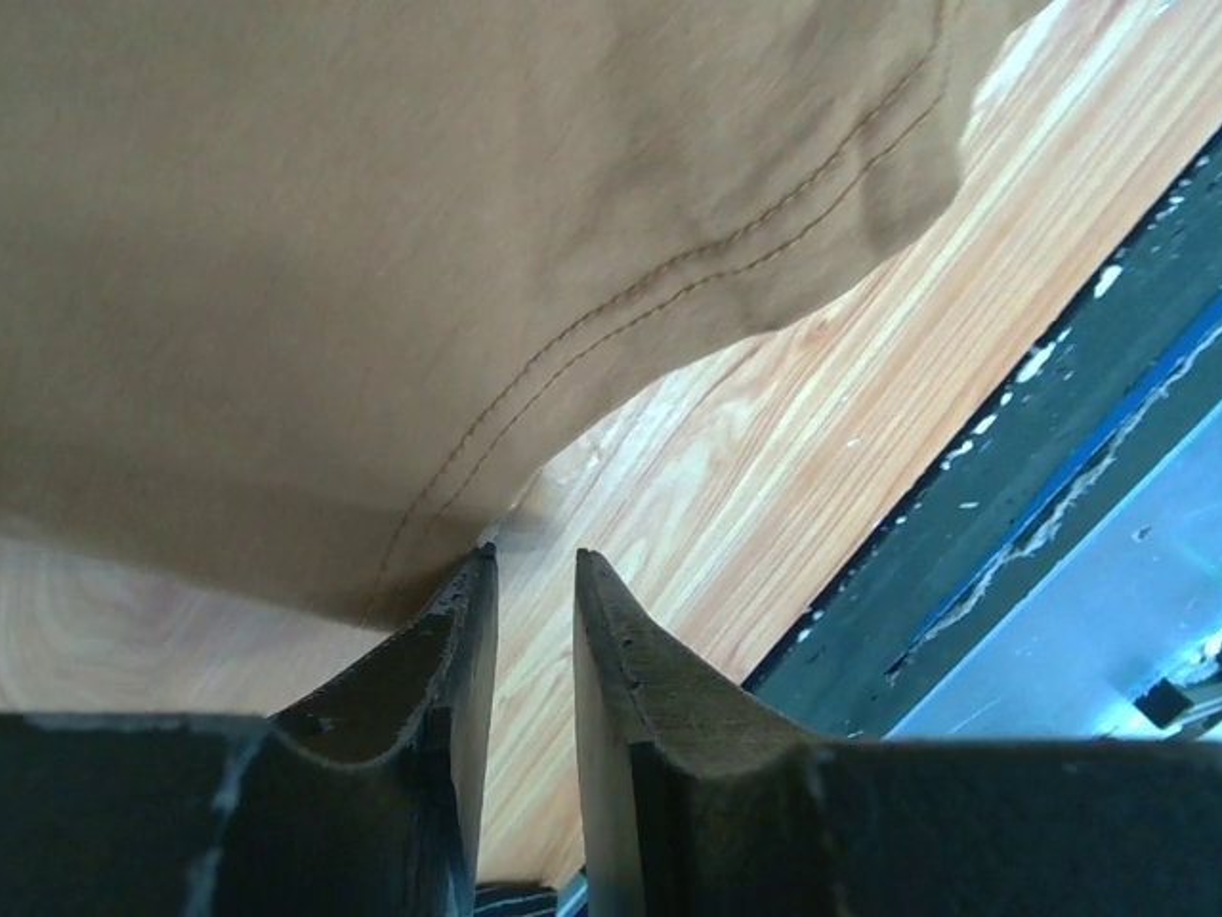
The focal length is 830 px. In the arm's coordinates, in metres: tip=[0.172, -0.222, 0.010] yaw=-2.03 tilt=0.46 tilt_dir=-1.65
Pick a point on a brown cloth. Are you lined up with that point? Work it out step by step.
Brown cloth: at (203, 276)
Spot straight below the gripper: (522, 544)
Offset right in the picture ≈ -0.042 m
Offset up in the picture ≈ 0.067 m
Picture right, in the arm's axes = (cos(yaw), sin(yaw)) = (cos(-2.03), sin(-2.03)) = (-0.443, -0.896)
Picture up, in the arm's axes = (-sin(yaw), cos(yaw)) = (0.896, -0.443)
Move = offset right × picture right + offset up × picture up = -0.042 × (-0.443, -0.896) + 0.067 × (0.896, -0.443) = (0.079, 0.008) m
New position = tip + move = (0.172, -0.222) + (0.079, 0.008) = (0.251, -0.214) m
Length of the move = √(0.079² + 0.008²) = 0.079 m
Lined up (within 0.02 m)? 0.079 ≥ 0.02, so no
